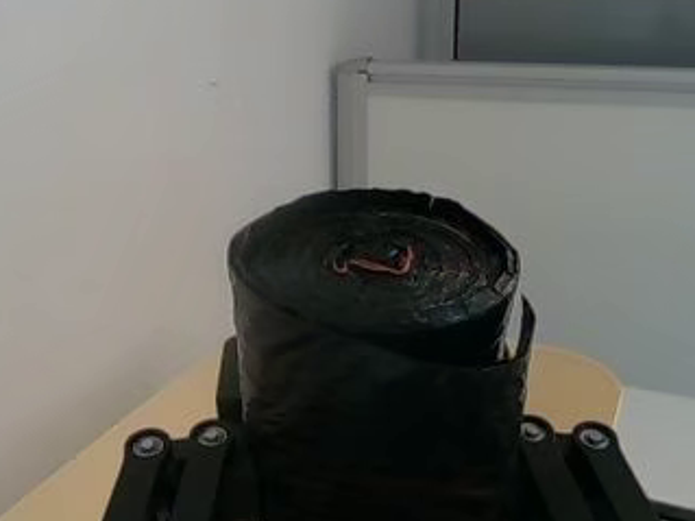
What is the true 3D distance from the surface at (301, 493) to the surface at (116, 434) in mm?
350 mm
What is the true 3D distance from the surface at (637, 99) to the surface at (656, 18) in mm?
281 mm
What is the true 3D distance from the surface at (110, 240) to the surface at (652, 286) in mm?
499 mm
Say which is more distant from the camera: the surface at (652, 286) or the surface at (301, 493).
The surface at (652, 286)
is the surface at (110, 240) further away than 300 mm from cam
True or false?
True
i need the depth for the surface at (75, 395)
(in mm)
548 mm
